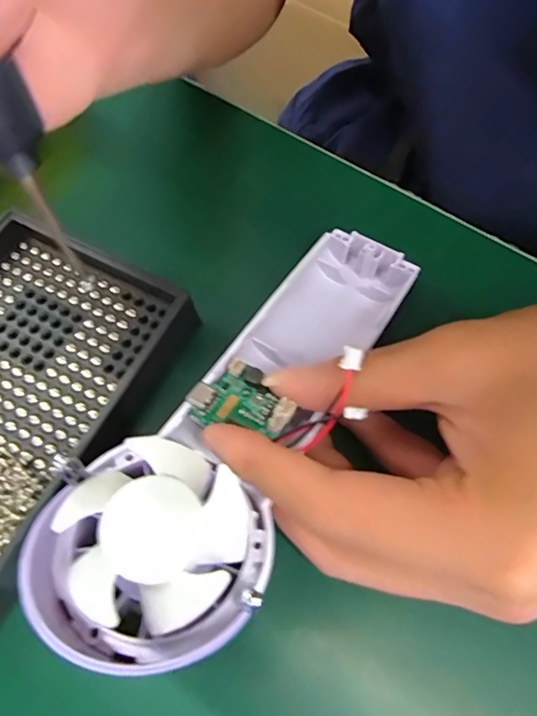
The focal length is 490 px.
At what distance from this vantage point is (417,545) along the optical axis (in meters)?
0.11

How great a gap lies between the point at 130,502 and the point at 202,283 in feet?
0.40

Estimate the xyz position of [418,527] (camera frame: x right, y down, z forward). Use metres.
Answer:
(0.034, 0.039, 0.113)

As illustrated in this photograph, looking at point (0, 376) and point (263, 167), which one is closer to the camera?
point (0, 376)

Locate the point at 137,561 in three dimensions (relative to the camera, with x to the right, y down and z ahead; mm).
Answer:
(-33, 51, 124)

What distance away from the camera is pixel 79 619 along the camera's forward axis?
5.24 inches

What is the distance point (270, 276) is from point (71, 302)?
0.09 metres

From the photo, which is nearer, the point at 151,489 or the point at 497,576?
the point at 497,576

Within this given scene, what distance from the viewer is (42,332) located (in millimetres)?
195

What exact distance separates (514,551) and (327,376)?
2.83 inches

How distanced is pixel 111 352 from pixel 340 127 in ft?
0.87

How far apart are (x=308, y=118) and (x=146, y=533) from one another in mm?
353

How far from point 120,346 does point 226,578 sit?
0.10 m

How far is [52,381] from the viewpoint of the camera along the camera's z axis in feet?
0.61

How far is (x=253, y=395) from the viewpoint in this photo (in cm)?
17.0

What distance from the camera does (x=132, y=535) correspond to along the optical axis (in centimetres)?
12.7

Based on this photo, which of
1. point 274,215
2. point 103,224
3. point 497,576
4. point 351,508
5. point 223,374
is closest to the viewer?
point 497,576

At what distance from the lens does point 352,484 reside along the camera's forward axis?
4.96 inches

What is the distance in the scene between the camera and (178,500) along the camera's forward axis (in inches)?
5.23

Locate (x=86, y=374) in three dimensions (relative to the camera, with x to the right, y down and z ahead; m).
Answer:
(-0.069, 0.006, 0.186)

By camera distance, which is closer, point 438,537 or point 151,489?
point 438,537

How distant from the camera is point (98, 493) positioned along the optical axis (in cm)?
13.3

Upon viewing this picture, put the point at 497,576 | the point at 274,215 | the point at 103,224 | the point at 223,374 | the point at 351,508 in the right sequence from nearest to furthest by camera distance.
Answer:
1. the point at 497,576
2. the point at 351,508
3. the point at 223,374
4. the point at 103,224
5. the point at 274,215
